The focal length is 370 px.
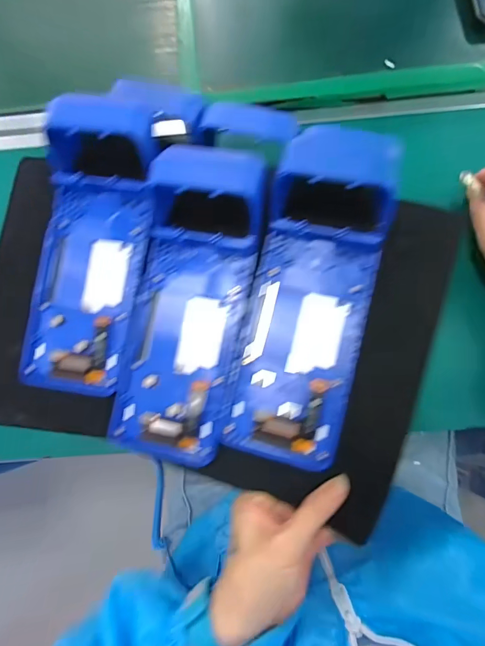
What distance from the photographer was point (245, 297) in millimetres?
279

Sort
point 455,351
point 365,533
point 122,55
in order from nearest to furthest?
point 365,533 → point 455,351 → point 122,55

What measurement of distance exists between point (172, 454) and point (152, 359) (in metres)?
0.07

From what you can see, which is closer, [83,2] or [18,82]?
[83,2]

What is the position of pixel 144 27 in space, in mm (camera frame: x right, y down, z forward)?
(-201, -608, 762)

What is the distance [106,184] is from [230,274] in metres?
0.12

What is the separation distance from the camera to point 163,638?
23.6 cm

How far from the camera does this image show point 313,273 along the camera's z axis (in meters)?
0.28

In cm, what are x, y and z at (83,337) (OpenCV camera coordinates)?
(-12.5, 1.1, 29.1)

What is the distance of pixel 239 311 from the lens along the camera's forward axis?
0.28 meters

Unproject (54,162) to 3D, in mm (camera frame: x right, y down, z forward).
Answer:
(-148, -127, 293)

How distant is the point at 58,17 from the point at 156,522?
3.092 ft

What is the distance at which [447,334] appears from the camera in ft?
1.15

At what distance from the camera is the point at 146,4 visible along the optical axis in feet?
2.41

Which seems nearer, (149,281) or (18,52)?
(149,281)

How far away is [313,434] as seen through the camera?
0.850ft

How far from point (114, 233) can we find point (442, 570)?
33.8cm

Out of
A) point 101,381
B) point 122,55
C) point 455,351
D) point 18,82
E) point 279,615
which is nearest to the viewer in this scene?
point 279,615

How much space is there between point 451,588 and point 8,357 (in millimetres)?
364

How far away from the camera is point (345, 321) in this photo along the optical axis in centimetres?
26.7

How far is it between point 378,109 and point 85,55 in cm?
74.0

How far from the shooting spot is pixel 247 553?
0.796 feet
